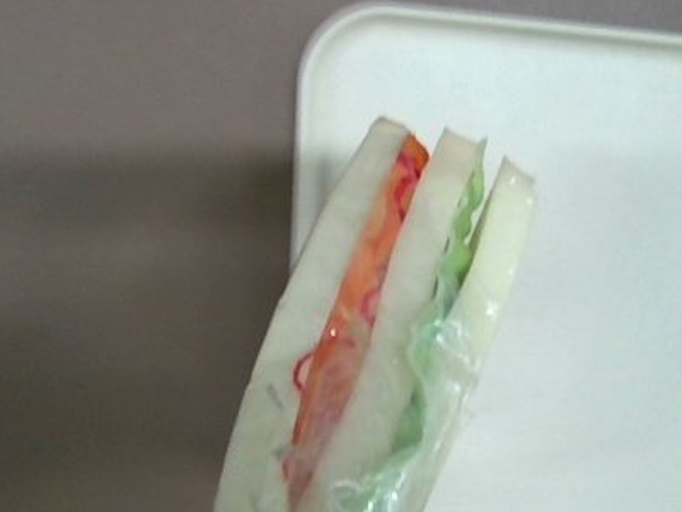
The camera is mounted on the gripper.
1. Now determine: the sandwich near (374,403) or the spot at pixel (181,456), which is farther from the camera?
spot at pixel (181,456)
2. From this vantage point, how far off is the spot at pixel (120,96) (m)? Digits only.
0.305
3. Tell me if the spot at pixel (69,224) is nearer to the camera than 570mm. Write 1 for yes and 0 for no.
1
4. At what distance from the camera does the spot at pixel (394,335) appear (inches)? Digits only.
5.4
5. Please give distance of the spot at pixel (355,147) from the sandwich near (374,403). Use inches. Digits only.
7.3
